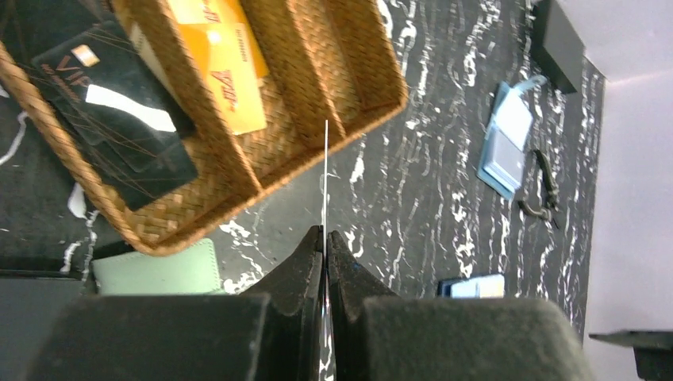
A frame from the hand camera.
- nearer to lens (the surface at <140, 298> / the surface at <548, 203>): the surface at <140, 298>
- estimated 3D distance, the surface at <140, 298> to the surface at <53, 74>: 23.9 cm
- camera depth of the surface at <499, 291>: 51.8 cm
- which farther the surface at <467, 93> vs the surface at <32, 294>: the surface at <467, 93>
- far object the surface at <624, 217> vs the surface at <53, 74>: the surface at <624, 217>
